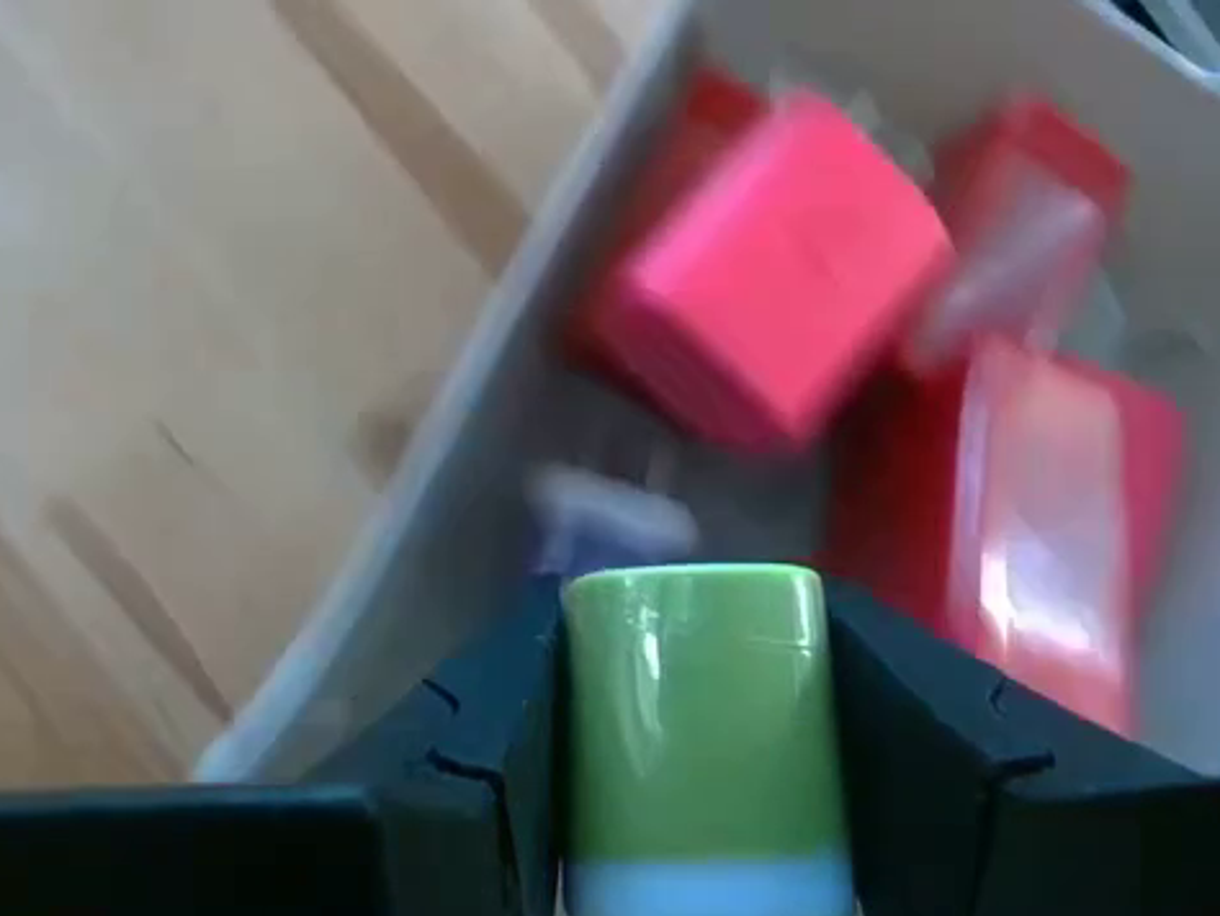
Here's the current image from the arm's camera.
(1) Determine the physical width of the pink block.
Solution: 0.048 m.
(2) If you measured from the camera, would the pink block or the translucent bin be closer?
Solution: The pink block.
